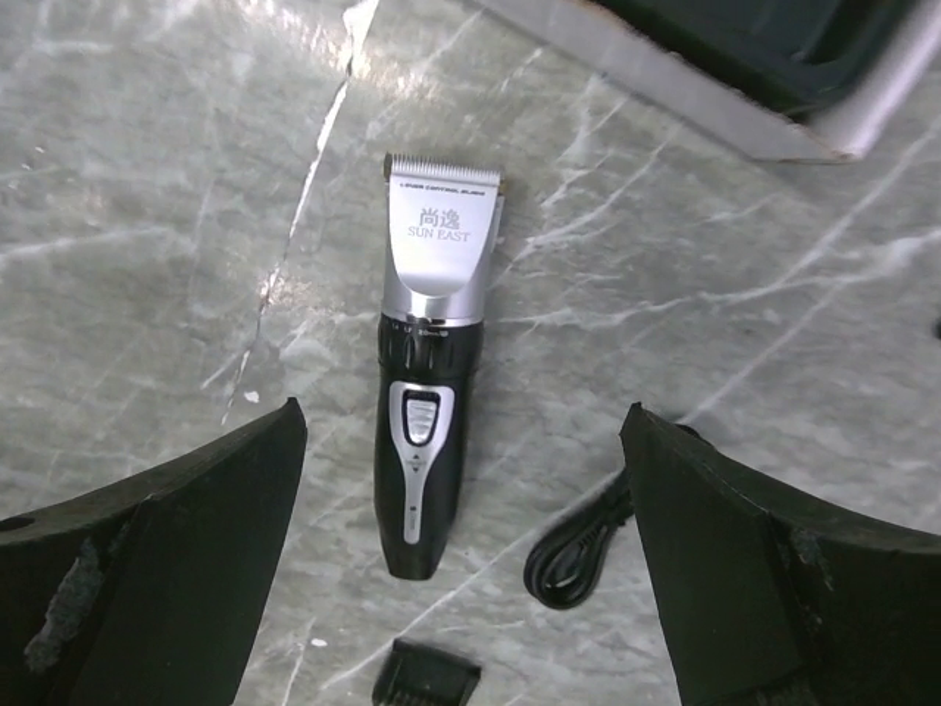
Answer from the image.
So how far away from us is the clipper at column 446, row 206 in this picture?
About 205 mm.

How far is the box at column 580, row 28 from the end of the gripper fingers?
About 130 mm.

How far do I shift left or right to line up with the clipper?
8 mm left.

